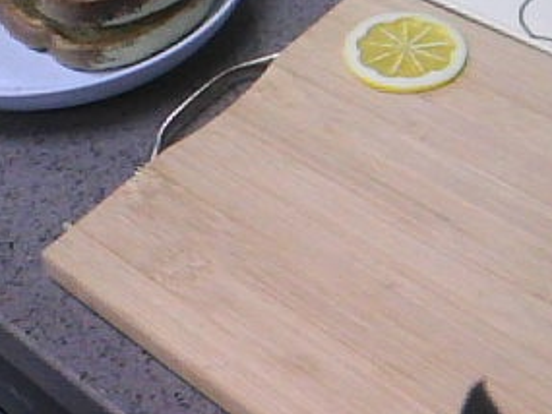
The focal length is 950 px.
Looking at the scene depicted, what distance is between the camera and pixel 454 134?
437mm

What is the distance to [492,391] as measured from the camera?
13.80 inches

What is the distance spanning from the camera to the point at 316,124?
44.4 centimetres

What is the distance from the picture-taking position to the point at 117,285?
1.264 feet

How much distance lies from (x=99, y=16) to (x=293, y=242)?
15.4cm

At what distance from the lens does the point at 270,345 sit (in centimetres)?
36.5

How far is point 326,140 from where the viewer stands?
437 mm

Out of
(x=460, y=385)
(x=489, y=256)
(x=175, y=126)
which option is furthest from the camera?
(x=175, y=126)

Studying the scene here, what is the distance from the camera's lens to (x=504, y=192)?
16.28 inches

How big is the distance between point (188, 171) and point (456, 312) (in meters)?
0.134

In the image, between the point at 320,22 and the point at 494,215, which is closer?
the point at 494,215

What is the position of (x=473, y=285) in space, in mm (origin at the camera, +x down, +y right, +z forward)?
(31, 77, 382)

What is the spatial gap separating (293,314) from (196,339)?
0.039 meters

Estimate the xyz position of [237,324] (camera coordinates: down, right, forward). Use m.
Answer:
(0.046, -0.015, 0.372)

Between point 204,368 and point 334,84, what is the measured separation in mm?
166

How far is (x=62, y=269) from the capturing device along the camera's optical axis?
394mm

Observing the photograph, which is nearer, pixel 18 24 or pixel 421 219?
pixel 421 219

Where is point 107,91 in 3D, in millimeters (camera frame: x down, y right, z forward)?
(-56, -82, 461)

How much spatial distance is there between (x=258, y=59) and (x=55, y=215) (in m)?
0.140

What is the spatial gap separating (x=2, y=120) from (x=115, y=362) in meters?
0.160

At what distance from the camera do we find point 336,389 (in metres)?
0.352

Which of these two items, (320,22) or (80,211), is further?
(320,22)

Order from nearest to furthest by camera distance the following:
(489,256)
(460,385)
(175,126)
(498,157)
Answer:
(460,385) → (489,256) → (498,157) → (175,126)
